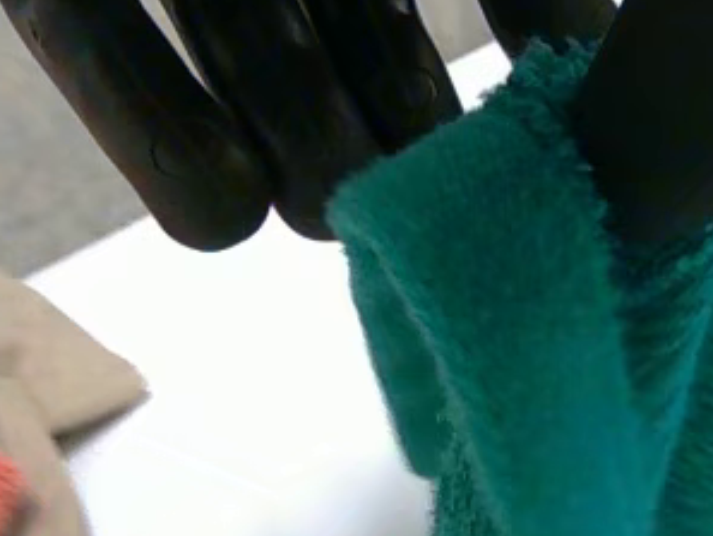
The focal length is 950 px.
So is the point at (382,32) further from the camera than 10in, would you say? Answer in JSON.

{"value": false}

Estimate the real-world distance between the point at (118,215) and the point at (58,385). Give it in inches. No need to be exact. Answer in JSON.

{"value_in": 11}

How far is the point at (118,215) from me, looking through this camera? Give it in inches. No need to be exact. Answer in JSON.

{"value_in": 24}

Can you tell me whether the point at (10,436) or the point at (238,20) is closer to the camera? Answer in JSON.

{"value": "point at (238,20)"}

